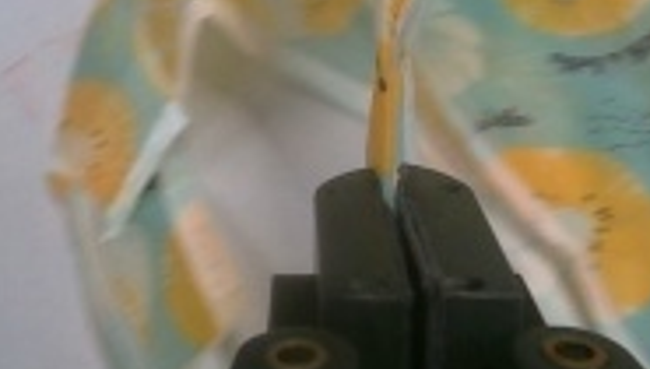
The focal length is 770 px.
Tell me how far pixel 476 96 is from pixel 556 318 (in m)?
0.059

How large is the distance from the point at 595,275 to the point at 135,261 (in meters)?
0.106

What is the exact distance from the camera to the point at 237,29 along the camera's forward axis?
0.200 metres

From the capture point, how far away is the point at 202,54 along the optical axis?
0.648 ft

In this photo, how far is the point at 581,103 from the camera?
0.189m

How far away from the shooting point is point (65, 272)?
0.185m

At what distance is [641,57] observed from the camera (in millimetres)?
193

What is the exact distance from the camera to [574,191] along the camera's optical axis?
0.179 metres

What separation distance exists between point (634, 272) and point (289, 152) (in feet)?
0.281

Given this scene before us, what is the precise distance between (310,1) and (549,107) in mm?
67

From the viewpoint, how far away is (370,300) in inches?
3.08

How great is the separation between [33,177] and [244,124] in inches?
2.23

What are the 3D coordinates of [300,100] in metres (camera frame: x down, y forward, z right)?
(-0.022, 0.199, -0.006)

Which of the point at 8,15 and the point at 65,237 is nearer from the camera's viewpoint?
the point at 65,237

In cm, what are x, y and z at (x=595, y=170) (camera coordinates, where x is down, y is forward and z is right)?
(-0.3, 18.1, 6.4)

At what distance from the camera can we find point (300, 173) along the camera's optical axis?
0.627ft

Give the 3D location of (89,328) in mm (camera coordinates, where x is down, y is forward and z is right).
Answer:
(34, 178, -55)

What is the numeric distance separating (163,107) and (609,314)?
0.115 m

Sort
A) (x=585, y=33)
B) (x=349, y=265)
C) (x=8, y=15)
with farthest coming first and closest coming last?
(x=8, y=15) → (x=585, y=33) → (x=349, y=265)

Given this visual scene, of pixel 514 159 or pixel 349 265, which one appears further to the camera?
pixel 514 159

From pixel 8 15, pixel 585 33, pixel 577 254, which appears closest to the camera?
pixel 577 254

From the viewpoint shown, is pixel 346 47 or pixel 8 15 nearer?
pixel 346 47

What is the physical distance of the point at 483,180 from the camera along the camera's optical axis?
18.2 centimetres
